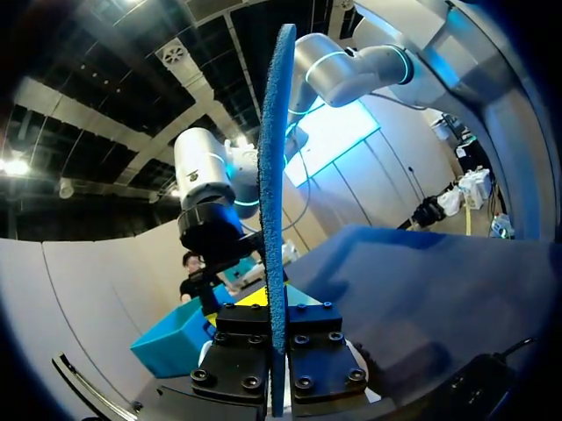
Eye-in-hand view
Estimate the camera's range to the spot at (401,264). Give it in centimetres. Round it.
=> 35 cm
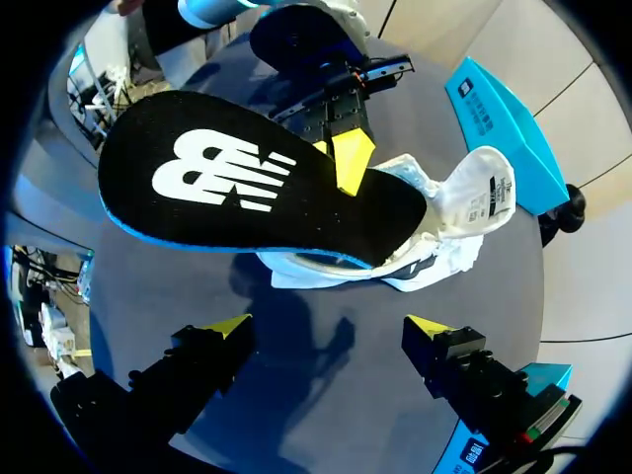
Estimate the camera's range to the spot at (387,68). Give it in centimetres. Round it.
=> 11 cm
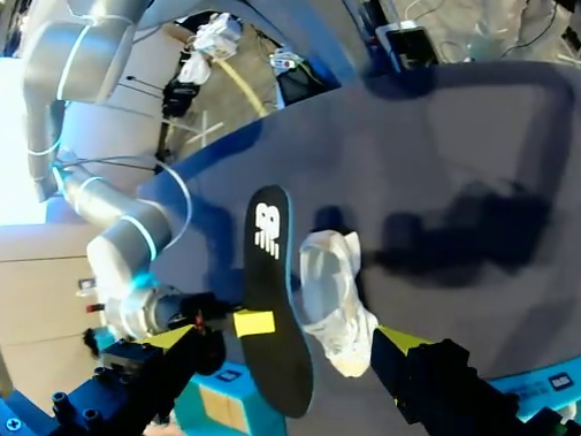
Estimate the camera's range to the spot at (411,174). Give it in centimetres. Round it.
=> 40 cm
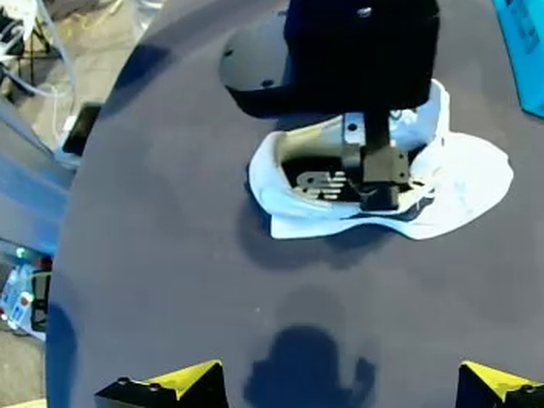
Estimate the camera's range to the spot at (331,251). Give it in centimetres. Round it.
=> 34 cm
